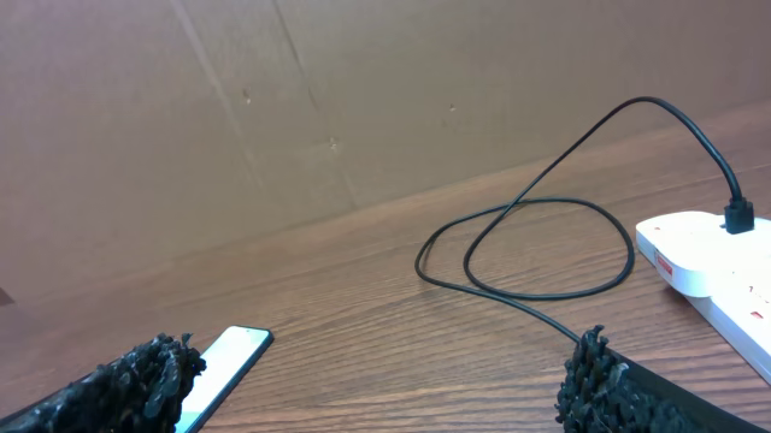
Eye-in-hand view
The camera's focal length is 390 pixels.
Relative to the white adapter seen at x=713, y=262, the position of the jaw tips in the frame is lower.
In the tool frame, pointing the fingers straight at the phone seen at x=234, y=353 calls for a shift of 0.158 m to the left and 0.233 m down.
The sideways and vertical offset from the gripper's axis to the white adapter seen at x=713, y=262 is 0.214 m to the right and 0.061 m down.
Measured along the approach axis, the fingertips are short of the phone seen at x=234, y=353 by 0.241 m.
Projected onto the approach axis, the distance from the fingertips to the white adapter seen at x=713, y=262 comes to 0.145 m.
